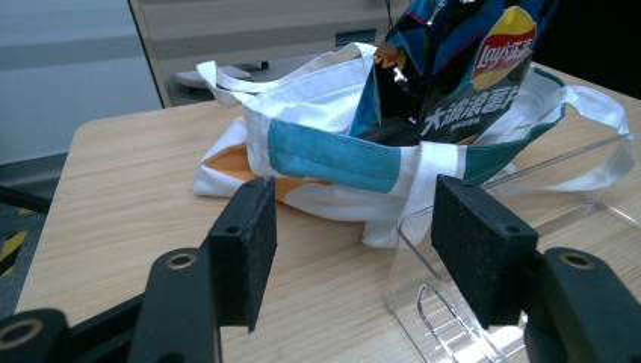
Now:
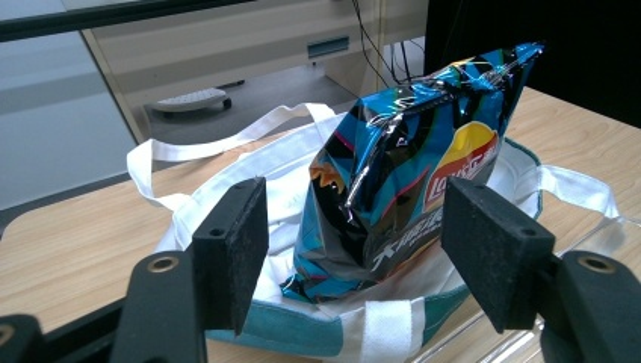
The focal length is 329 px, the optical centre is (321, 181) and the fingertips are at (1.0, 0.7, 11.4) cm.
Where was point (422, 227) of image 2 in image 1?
[464, 111]
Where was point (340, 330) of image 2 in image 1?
[399, 159]
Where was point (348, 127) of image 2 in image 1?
[418, 5]
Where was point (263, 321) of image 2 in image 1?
[335, 151]
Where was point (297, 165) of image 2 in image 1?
[342, 94]
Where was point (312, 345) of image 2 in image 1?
[372, 175]
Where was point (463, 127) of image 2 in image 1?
[512, 8]
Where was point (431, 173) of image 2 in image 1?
[483, 38]
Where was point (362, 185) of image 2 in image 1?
[431, 37]
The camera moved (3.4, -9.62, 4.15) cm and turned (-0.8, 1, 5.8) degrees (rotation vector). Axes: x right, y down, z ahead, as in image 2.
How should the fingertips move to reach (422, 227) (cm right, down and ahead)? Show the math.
In image 1: (464, 111)
Lens distortion: small
With the camera's turn undone = (464, 111) rotated by (0.8, -1, -5.8) degrees = (450, 93)
Shift in y = 93 − 227 = -134 px
Pixels from centre = 93 − 181 = -88 px
Depth = (focal length × move down − pixels from centre × move ahead) ÷ shift = (329 × (-9.62) − (-88) × 4.15) ÷ (-134) = (-3164.98 − (-365.2)) ÷ (-134) = -2799.78 ÷ (-134) = 20.9 cm
Right of the camera = (x − centre x) × depth ÷ focal length = (422 − 321) × 20.9 ÷ 329 = 6.4 cm
Down from the camera = (y − centre y) × depth ÷ focal length = (227 − 181) × 20.9 ÷ 329 = 2.9 cm
Offset = (right, down, depth) − fingertips = (6.4, 2.9, 20.9) − (1.0, 0.7, 11.4) = (5.4, 2.2, 9.5) cm
Is that point where the fingertips would close? no
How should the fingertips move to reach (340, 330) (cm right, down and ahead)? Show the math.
In image 1: (399, 159)
Lens distortion: small
With the camera's turn undone = (399, 159) rotated by (0.8, -1, -5.8) degrees = (390, 147)
Shift in y = 147 − 330 = -183 px
Pixels from centre = 147 − 181 = -34 px
Depth = (focal length × move down − pixels from centre × move ahead) ÷ shift = (329 × (-9.62) − (-34) × 4.15) ÷ (-183) = (-3164.98 − (-141.1)) ÷ (-183) = -3023.88 ÷ (-183) = 16.5 cm
Right of the camera = (x − centre x) × depth ÷ focal length = (340 − 321) × 16.5 ÷ 329 = 1.0 cm
Down from the camera = (y − centre y) × depth ÷ focal length = (330 − 181) × 16.5 ÷ 329 = 7.5 cm
Offset = (right, down, depth) − fingertips = (1.0, 7.5, 16.5) − (1.0, 0.7, 11.4) = (0.0, 6.8, 5.1) cm
Is that point where the fingertips would close? no
